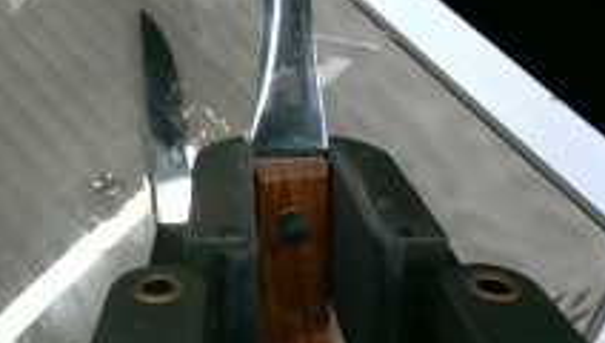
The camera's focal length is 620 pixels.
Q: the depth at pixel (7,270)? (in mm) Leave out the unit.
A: 193
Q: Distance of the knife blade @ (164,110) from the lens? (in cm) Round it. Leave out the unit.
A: 24
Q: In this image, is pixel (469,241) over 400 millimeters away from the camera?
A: no
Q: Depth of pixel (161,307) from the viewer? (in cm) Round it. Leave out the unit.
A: 6
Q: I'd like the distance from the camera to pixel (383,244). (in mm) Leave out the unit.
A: 74
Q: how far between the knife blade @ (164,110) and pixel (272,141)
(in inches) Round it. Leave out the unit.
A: 6
